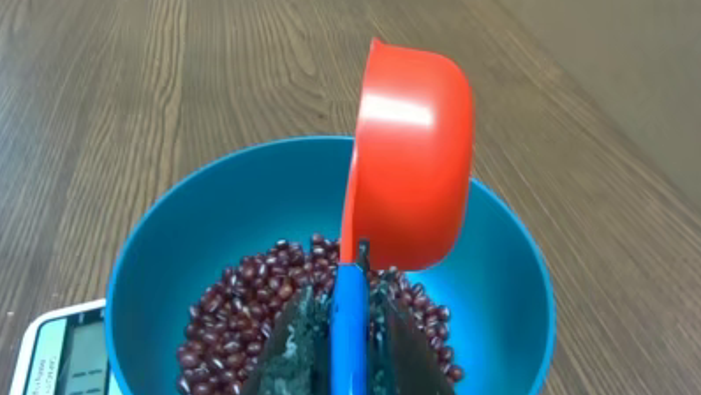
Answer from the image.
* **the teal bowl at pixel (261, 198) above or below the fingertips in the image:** above
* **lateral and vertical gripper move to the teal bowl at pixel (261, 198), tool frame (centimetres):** left by 5.3, then down by 8.5
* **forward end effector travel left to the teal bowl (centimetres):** 17.3
